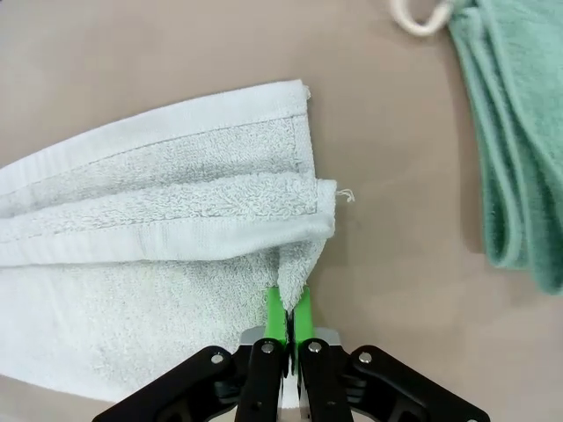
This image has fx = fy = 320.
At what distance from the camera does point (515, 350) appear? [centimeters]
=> 16.1cm
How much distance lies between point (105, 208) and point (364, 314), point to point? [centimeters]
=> 14.0cm
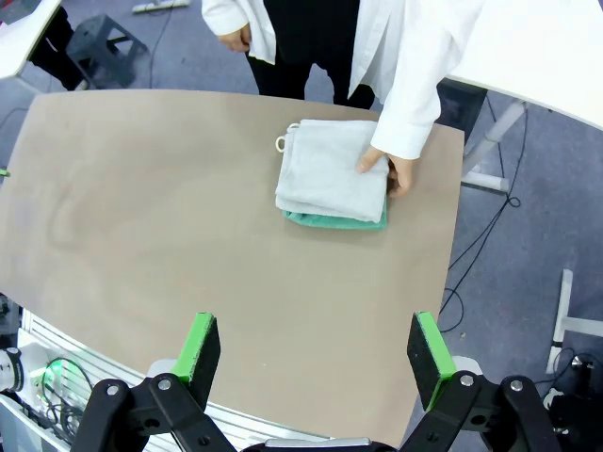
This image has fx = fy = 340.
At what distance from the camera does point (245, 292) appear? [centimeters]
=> 59.5cm
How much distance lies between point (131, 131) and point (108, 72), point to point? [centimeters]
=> 141.3cm
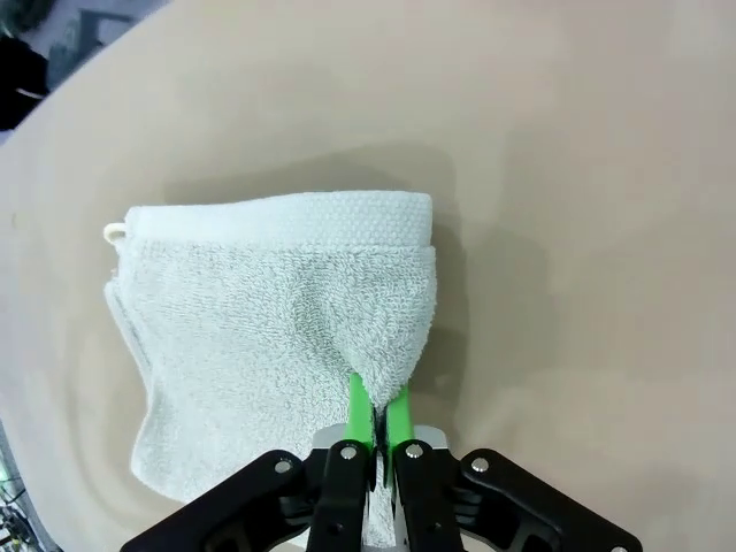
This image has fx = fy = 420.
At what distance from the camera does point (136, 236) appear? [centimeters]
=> 17.7cm
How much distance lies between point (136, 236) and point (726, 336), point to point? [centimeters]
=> 26.4cm
